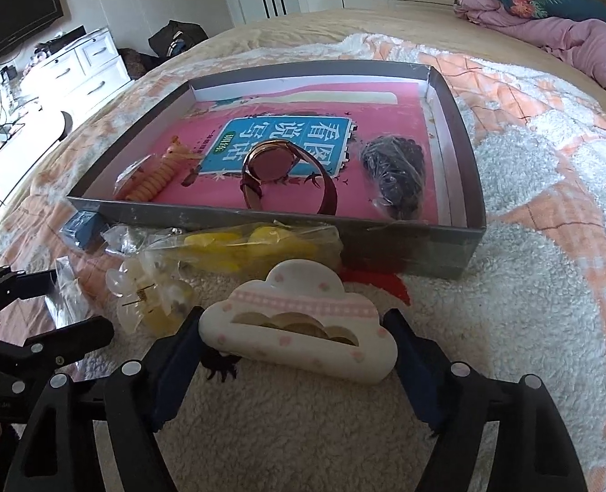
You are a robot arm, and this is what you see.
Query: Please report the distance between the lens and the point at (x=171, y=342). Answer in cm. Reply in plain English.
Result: The camera's distance to the point at (x=171, y=342) comes out to 8.5 centimetres.
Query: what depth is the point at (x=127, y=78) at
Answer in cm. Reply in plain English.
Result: The distance between the lens and the point at (x=127, y=78) is 117.4 centimetres.
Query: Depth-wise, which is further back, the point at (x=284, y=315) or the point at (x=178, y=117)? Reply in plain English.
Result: Measured from the camera, the farther of the point at (x=284, y=315) and the point at (x=178, y=117) is the point at (x=178, y=117).
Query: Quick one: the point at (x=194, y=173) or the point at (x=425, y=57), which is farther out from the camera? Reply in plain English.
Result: Measured from the camera, the farther of the point at (x=425, y=57) and the point at (x=194, y=173) is the point at (x=425, y=57).
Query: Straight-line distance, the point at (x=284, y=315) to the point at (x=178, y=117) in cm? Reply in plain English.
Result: As the crow flies, the point at (x=284, y=315) to the point at (x=178, y=117) is 31.0 centimetres.
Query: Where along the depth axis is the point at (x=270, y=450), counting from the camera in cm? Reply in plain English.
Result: The z-distance from the camera to the point at (x=270, y=450) is 8.7 centimetres.
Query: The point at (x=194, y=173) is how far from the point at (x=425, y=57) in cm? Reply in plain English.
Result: The point at (x=425, y=57) and the point at (x=194, y=173) sit about 30.7 centimetres from each other.
